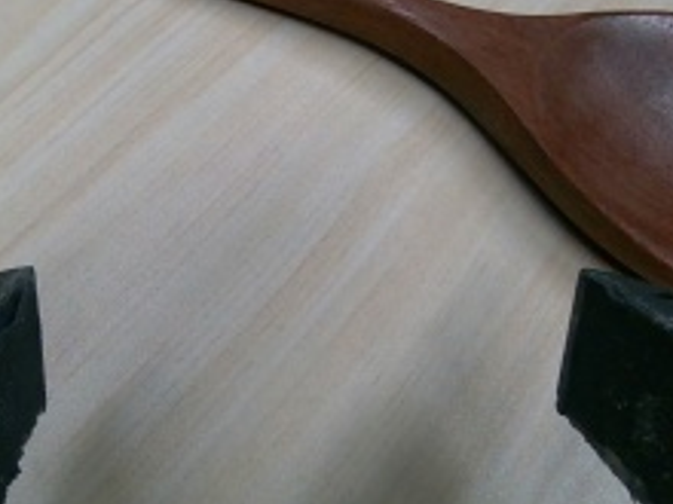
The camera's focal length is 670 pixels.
closer one? the surface at <166, 288> / the surface at <549, 120>
surface at <166, 288>

What's the depth to the surface at <316, 93> (inches)? Digits only.
6.2

Find the depth of the surface at <221, 465>. Report lengths in inches. Digits only.
4.5

How much more remote from the camera is the surface at <237, 7> than the surface at <429, 258> (inches)? Digits only.
1.0

What's the distance to the surface at <506, 206> from the camera position (inches)? Digits only.
6.0

